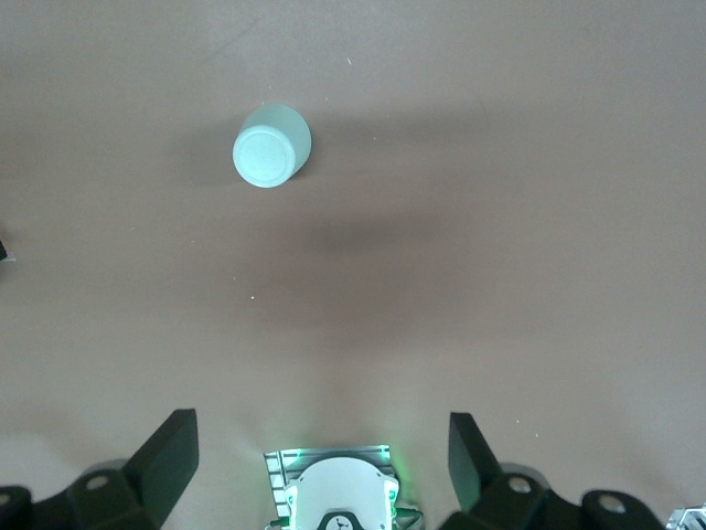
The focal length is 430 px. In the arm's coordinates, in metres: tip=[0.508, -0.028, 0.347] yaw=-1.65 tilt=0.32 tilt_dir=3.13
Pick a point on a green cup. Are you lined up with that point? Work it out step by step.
Green cup: pixel (269, 146)
Where the gripper would land: (335, 187)
Offset right in the picture ≈ -0.056 m
Offset up in the picture ≈ 0.060 m
Picture right, in the arm's axes = (cos(yaw), sin(yaw)) = (cos(-1.65), sin(-1.65)) = (-0.079, -0.997)
Picture up, in the arm's axes = (-sin(yaw), cos(yaw)) = (0.997, -0.079)
Move = offset right × picture right + offset up × picture up = -0.056 × (-0.079, -0.997) + 0.060 × (0.997, -0.079) = (0.064, 0.051) m
New position = tip + move = (0.508, -0.028) + (0.064, 0.051) = (0.572, 0.023) m
Length of the move = √(0.064² + 0.051²) = 0.082 m
Lined up (within 0.02 m)? 0.082 ≥ 0.02, so no
